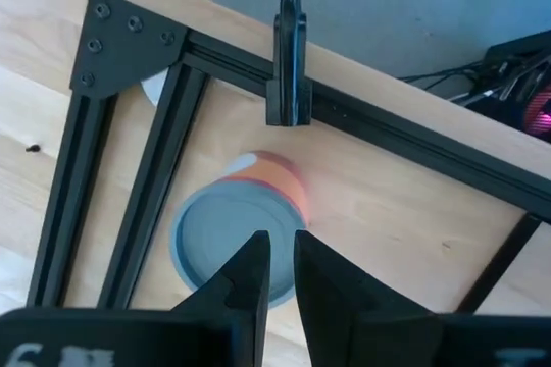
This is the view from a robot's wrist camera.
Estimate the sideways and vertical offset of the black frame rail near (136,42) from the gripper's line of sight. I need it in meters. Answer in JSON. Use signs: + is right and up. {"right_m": -0.074, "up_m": 0.069}
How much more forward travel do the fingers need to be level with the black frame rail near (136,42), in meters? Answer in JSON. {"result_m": 0.106}
